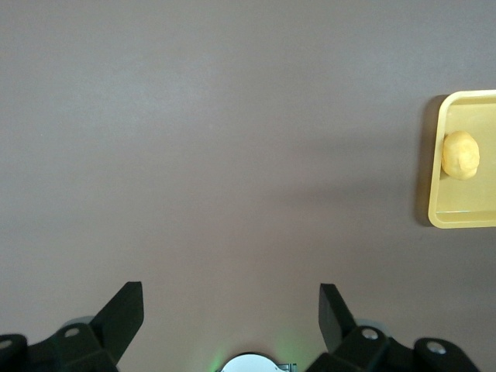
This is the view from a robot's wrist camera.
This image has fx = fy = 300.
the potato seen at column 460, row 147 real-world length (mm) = 90
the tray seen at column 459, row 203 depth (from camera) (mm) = 603
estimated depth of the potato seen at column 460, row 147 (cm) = 54.5
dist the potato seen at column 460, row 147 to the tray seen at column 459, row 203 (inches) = 5.0
